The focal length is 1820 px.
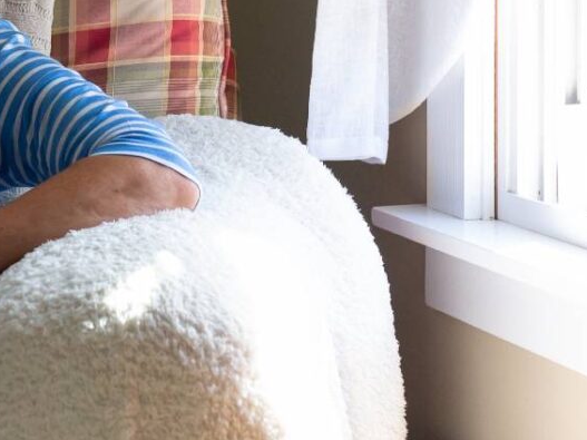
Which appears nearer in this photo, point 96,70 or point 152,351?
point 152,351

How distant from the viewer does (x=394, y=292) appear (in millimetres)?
2281

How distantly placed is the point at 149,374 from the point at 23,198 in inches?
18.4

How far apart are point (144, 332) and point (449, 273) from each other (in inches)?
36.6

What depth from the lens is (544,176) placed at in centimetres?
198

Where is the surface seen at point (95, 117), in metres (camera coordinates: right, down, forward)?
(-0.18, -0.09, 1.65)

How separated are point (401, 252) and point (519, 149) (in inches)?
12.0

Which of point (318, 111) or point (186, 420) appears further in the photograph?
point (318, 111)

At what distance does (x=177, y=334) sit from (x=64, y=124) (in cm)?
54

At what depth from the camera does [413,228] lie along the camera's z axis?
2.07 meters

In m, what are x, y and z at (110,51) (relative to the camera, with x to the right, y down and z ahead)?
(-0.20, -0.19, 2.05)

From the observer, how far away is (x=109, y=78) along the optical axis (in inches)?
80.4

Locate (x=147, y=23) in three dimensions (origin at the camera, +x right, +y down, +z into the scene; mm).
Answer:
(-164, -222, 2060)

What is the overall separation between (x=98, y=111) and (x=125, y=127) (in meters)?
0.04

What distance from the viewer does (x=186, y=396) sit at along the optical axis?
114cm

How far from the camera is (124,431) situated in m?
1.14

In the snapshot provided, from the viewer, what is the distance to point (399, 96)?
1.91 m

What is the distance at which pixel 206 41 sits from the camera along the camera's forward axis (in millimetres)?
2093

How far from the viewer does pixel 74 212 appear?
1551 millimetres

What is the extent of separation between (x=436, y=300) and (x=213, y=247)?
2.65ft
